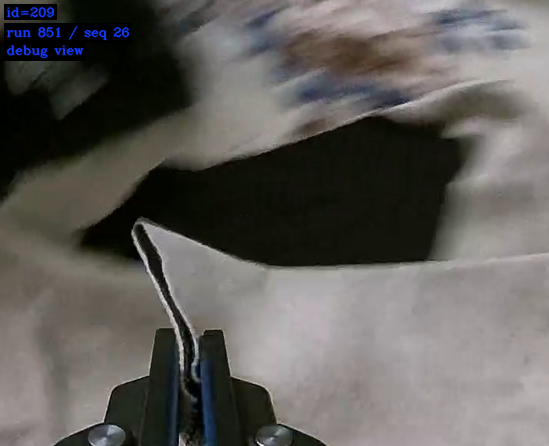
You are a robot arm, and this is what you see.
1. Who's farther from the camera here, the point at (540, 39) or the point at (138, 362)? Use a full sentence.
Of the point at (540, 39) and the point at (138, 362), the one farther from the camera is the point at (540, 39).
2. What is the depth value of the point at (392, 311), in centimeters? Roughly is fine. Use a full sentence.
The z-distance from the camera to the point at (392, 311) is 17 cm.
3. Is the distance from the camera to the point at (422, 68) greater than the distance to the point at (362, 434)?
yes
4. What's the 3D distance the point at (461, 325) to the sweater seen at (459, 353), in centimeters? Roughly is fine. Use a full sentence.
The 3D distance between the point at (461, 325) and the sweater seen at (459, 353) comes to 1 cm.
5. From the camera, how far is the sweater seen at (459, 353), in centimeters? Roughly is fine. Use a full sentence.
The range from the camera to the sweater seen at (459, 353) is 16 cm.
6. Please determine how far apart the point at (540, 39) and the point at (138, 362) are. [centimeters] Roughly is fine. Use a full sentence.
distance from the point at (540, 39) to the point at (138, 362) is roughly 31 cm
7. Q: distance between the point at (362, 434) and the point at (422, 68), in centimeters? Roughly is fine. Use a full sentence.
The real-world distance between the point at (362, 434) and the point at (422, 68) is approximately 19 cm.
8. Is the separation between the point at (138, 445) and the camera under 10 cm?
yes
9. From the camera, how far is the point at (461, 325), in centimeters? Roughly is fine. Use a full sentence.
The range from the camera to the point at (461, 325) is 16 cm.
